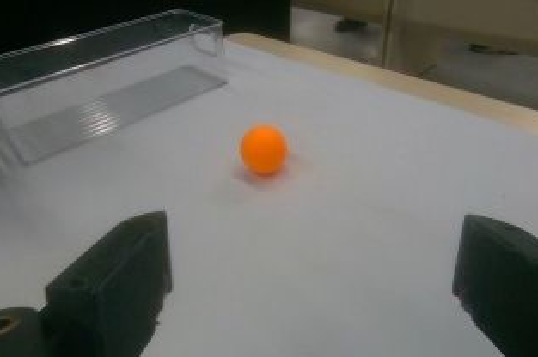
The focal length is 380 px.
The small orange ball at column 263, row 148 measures 4.0 cm across.
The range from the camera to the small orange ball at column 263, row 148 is 30.6 cm.
